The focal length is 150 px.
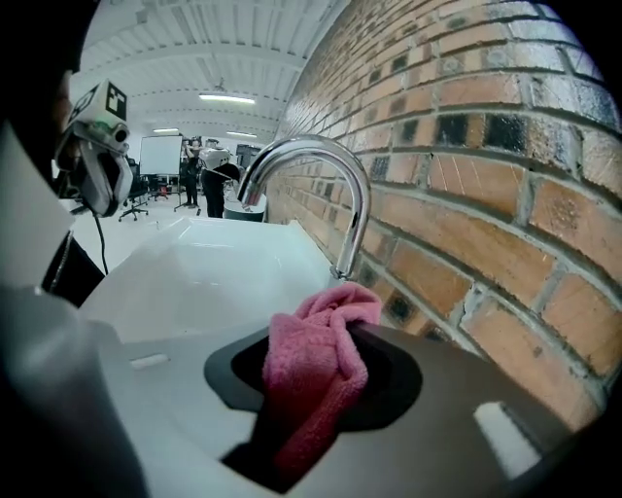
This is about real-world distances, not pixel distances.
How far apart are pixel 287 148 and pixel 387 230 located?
178 millimetres

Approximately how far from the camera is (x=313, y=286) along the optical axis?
0.338 metres

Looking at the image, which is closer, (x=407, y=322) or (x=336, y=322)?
(x=336, y=322)

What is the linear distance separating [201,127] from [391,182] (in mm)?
5320

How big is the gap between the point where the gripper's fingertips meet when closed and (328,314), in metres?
0.027

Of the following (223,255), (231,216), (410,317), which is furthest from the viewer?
(231,216)

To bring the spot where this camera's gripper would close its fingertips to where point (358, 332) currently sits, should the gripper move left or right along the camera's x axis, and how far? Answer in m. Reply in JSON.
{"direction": "right", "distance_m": 0.033}

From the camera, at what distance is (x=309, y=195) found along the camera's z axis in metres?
0.540

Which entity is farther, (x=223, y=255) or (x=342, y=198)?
(x=223, y=255)

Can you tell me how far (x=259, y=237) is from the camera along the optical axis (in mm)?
537

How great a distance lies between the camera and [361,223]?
0.166 metres

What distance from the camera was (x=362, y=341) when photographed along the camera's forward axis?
7.0cm

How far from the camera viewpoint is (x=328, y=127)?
1.364ft

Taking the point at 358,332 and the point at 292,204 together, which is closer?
the point at 358,332

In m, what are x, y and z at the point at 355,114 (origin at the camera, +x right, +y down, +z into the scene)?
(0.104, -0.326, 0.284)

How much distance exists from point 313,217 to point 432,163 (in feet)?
1.262

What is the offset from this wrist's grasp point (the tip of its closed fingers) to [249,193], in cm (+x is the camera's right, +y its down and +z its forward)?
(-5.2, -10.2, 1.9)

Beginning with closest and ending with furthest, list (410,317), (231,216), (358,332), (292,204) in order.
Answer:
(358,332) → (410,317) → (292,204) → (231,216)

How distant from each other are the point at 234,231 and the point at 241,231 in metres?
0.026

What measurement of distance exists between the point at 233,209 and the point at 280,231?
1.460 metres

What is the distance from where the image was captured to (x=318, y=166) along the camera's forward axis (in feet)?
1.578

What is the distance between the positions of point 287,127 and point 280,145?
1739 millimetres

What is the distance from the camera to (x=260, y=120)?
3.015 meters

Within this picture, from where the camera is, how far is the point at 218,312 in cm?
30.3

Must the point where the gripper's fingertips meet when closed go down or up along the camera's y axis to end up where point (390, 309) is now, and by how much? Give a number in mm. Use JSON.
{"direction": "down", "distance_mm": 41}

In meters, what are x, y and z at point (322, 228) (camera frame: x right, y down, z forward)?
(0.026, -0.054, 0.427)

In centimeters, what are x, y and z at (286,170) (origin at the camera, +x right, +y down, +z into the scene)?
(-21.0, -59.0, 106.4)
